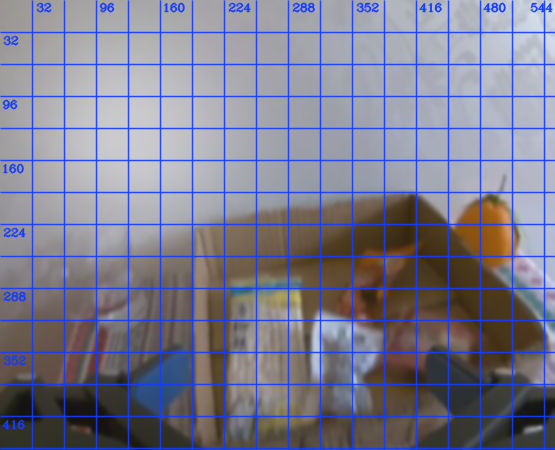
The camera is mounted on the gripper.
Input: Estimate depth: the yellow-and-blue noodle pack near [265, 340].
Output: About 310 mm from the camera.
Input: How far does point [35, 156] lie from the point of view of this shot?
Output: Its depth is about 360 mm.
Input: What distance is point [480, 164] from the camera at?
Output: That's 445 mm.
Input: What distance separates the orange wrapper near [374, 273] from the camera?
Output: Depth: 357 mm.
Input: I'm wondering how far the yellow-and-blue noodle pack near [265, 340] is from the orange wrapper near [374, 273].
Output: ~123 mm
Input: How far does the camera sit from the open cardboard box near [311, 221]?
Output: Maybe 414 mm.
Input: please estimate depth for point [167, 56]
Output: About 343 mm from the camera.
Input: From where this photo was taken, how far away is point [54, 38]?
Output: Depth: 310 mm.
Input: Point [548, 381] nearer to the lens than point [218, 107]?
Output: Yes.
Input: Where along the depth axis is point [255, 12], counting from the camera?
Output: The depth is 335 mm.
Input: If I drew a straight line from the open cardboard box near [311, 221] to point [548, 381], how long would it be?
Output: My estimate is 291 mm.
